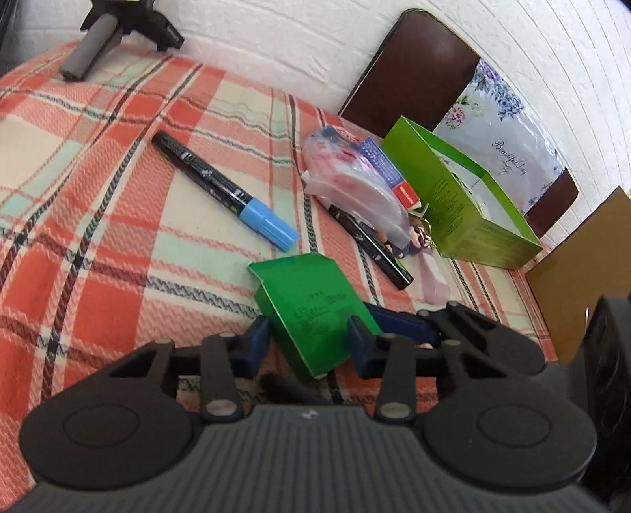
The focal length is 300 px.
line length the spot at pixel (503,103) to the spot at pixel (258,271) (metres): 0.601
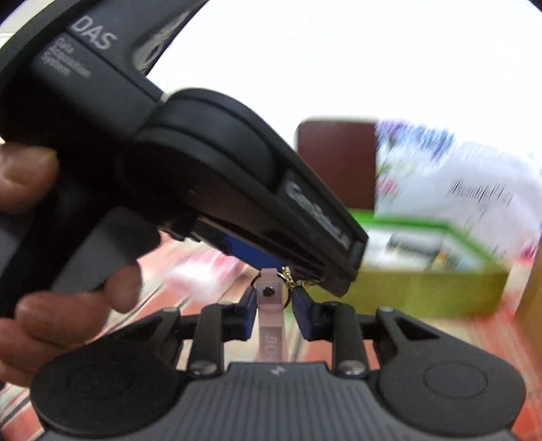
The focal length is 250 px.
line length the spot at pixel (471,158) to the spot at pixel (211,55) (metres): 0.658
